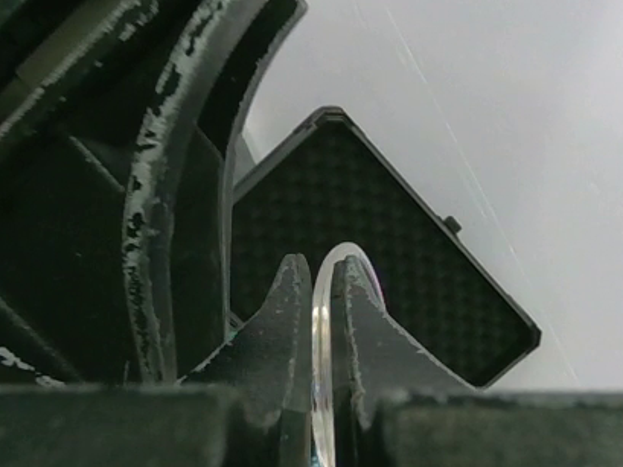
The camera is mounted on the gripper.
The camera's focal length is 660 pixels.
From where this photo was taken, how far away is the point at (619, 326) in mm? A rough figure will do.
651mm
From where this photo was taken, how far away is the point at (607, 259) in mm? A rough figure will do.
646mm
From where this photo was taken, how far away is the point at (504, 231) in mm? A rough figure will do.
700mm
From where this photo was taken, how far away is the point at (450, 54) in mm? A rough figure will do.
697mm
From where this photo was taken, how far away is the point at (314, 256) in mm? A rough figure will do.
637mm
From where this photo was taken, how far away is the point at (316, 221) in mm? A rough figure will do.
625mm
